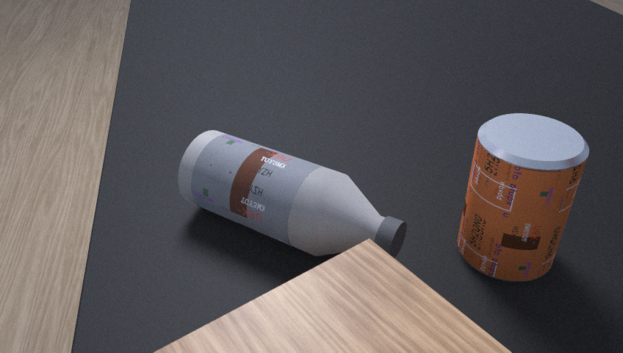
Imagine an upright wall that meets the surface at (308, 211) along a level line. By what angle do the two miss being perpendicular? About 53°
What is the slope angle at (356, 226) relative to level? About 57°
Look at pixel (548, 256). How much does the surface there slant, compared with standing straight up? About 1°
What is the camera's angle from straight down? About 55°
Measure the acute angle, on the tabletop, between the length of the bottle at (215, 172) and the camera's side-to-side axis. About 32°
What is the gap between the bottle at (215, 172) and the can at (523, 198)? About 4.7 cm
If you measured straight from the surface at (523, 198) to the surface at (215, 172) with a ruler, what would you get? About 23.4 cm
